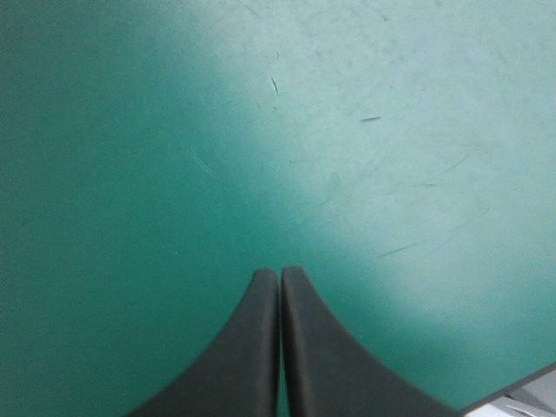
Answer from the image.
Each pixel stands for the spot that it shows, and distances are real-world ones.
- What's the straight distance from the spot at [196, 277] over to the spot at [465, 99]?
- ~0.146 meters
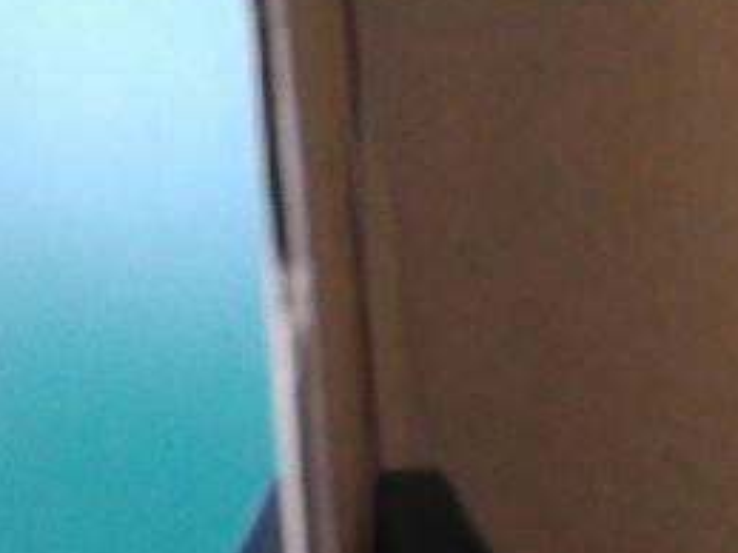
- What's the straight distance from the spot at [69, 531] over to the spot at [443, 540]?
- ~0.414 meters
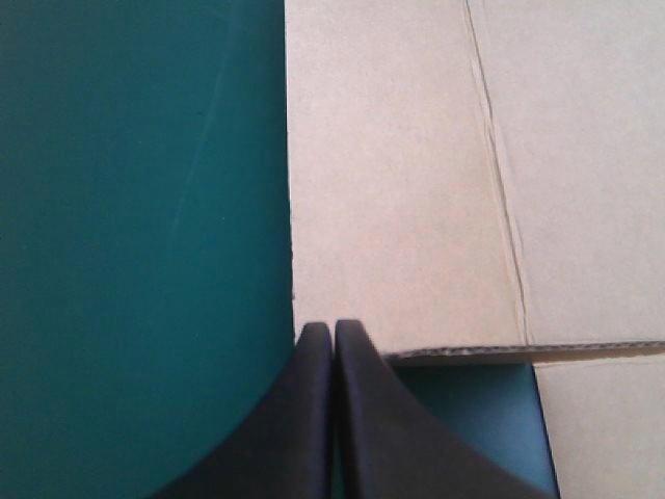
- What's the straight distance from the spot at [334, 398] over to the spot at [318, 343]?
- ~0.011 meters
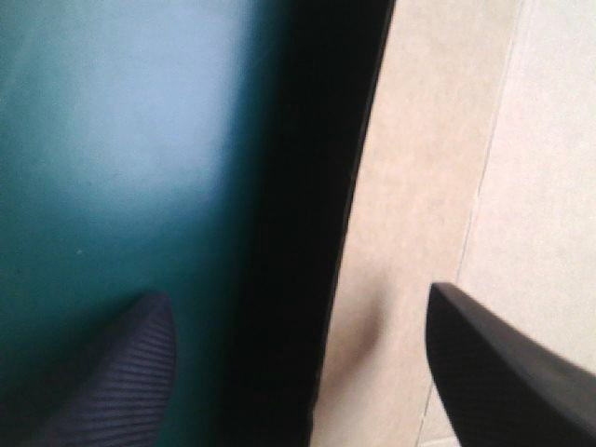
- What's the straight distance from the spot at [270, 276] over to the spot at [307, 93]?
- ~0.057 meters
